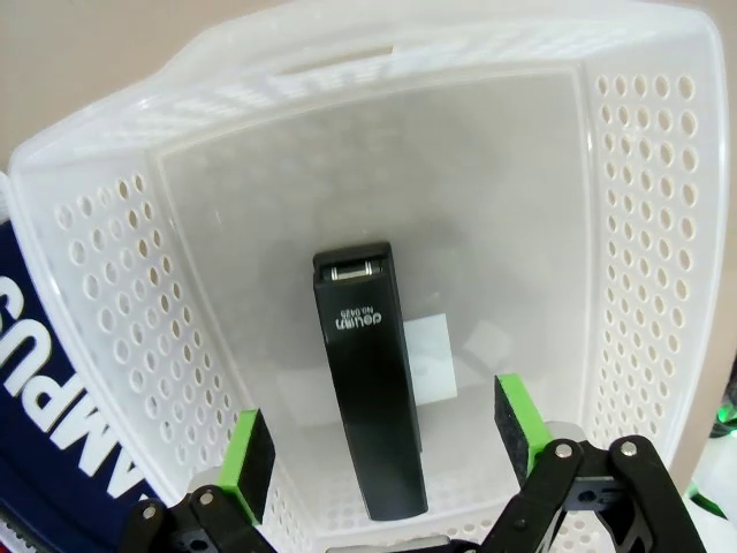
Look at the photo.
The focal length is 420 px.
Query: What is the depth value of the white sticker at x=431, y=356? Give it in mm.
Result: The camera is 200 millimeters from the white sticker at x=431, y=356.
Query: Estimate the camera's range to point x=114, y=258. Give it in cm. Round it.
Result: Point x=114, y=258 sits about 13 centimeters away.
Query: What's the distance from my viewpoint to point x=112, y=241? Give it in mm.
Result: 128 millimeters, roughly.
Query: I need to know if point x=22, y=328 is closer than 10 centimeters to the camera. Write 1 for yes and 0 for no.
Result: 0
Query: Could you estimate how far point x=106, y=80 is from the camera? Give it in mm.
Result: 140 millimeters, roughly.
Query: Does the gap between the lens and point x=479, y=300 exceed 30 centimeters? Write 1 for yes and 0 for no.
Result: 0
